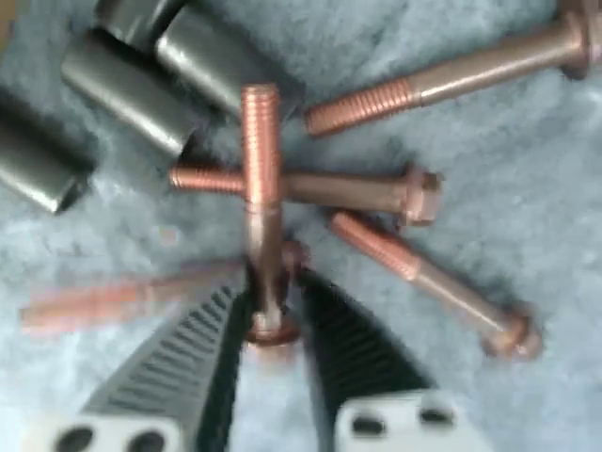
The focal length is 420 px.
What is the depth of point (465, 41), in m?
0.118
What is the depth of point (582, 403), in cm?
15.9
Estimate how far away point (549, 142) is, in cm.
12.6
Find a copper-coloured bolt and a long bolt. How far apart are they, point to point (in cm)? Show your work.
Copper-coloured bolt: at (511, 336), depth ≈ 13.9 cm
Long bolt: at (410, 195), depth ≈ 12.0 cm
Offset in the image plane ≈ 5.8 cm
Depth offset = 13.9 - 12.0 = 1.9 cm
Total distance = sqrt(offset in the image plane^2 + depth offset^2) = sqrt(5.8^2 + 1.9^2) = 6.1 cm
